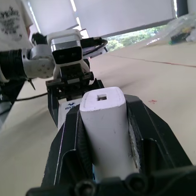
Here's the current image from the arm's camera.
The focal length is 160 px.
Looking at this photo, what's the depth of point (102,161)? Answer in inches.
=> About 3.1in from the camera.
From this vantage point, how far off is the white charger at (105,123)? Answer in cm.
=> It's 7.4cm away.
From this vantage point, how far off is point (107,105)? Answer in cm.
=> Approximately 7.4cm.
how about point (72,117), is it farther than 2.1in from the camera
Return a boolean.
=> true
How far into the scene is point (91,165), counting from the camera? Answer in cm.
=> Maybe 7.5cm.
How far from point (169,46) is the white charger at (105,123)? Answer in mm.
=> Around 553mm, point to point.
